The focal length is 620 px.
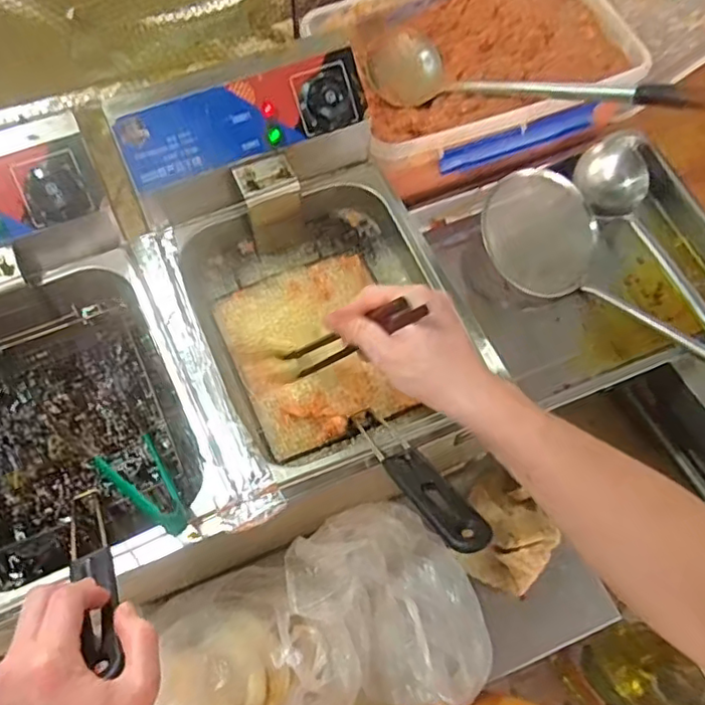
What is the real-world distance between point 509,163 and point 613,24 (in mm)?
220

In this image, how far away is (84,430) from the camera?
0.618 m

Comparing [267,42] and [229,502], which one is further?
[267,42]

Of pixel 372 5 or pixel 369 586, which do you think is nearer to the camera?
pixel 369 586

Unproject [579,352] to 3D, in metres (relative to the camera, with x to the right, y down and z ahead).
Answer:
(0.307, 0.004, 0.865)

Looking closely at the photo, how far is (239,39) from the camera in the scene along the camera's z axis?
35.89 inches

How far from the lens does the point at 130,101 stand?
635 mm

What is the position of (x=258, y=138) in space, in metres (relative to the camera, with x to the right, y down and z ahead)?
(-0.098, -0.216, 0.653)

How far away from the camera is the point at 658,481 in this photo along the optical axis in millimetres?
421

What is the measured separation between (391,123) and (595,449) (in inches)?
23.43

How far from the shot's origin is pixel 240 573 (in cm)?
64.4

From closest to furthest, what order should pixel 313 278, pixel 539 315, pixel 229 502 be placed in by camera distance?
pixel 229 502 → pixel 313 278 → pixel 539 315

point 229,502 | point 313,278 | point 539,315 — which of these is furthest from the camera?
point 539,315

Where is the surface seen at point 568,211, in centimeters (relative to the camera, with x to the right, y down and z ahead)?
(28.7, -18.3, 87.1)

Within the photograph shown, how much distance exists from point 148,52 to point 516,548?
79.3 cm

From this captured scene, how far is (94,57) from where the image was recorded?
0.834 metres

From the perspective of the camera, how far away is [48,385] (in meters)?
0.638

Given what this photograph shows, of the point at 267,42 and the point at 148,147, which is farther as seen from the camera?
the point at 267,42

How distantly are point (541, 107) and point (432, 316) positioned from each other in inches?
19.16

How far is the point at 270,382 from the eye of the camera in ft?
2.068

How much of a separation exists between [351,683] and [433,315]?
0.366 metres

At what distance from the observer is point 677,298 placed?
849 millimetres

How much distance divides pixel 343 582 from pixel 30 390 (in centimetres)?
38.8
